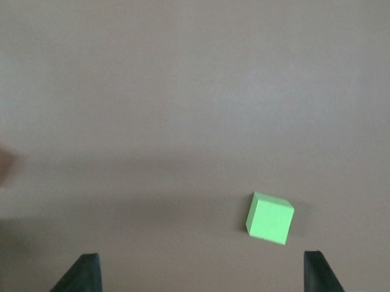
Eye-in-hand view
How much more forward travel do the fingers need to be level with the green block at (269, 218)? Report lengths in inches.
14.6
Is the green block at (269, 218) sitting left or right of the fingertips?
right
